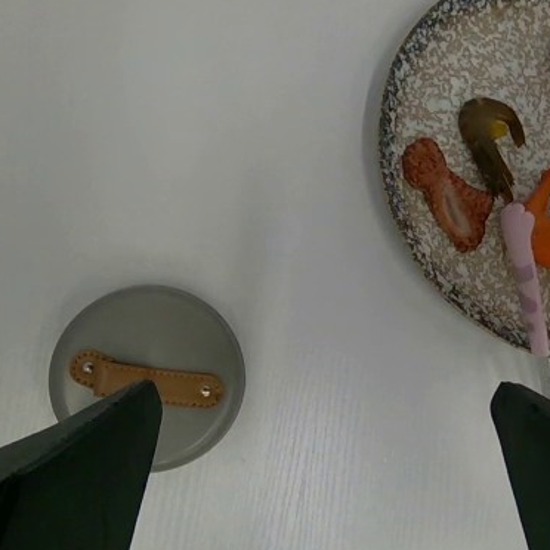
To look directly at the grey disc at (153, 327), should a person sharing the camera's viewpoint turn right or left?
left
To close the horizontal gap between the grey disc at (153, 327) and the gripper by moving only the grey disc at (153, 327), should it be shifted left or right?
right
